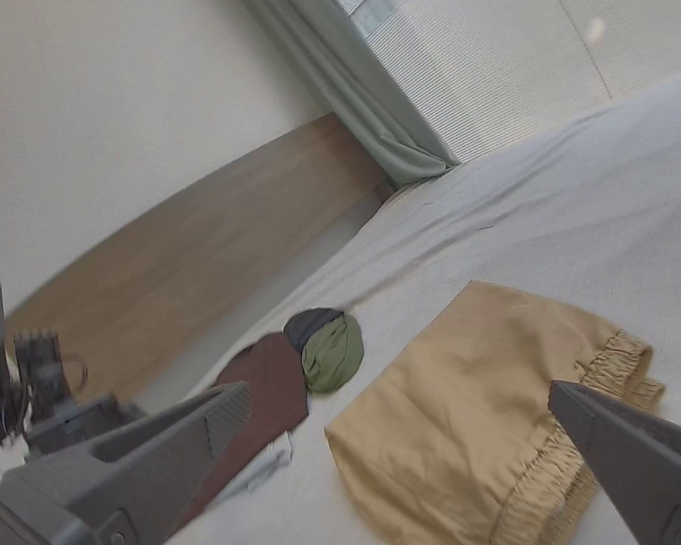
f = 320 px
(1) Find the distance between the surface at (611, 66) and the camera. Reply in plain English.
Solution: Relative to the camera, the surface at (611, 66) sits at a depth of 649 millimetres.
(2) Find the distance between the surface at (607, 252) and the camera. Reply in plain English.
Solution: Relative to the camera, the surface at (607, 252) sits at a depth of 281 millimetres.
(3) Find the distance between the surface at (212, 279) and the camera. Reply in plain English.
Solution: Relative to the camera, the surface at (212, 279) sits at a depth of 972 millimetres.
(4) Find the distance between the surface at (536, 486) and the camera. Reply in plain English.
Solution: Relative to the camera, the surface at (536, 486) sits at a depth of 142 millimetres.
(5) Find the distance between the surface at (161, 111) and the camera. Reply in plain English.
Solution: Relative to the camera, the surface at (161, 111) sits at a depth of 983 millimetres.
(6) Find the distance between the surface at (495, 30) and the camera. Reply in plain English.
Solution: Relative to the camera, the surface at (495, 30) sits at a depth of 830 millimetres.
